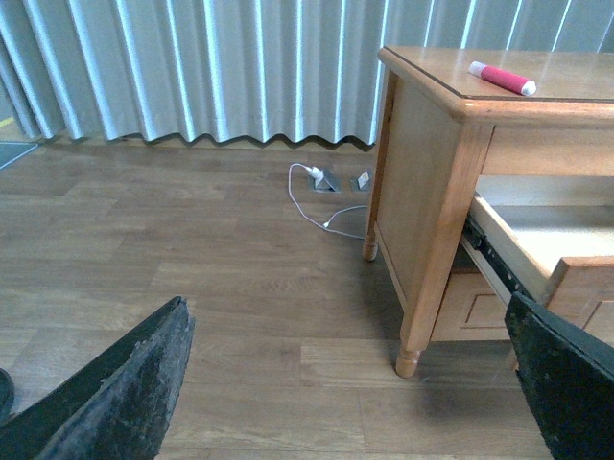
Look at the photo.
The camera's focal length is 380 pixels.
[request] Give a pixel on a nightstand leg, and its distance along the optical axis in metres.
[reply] (x=411, y=360), 0.68 metres
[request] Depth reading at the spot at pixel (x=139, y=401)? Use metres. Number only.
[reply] 0.07
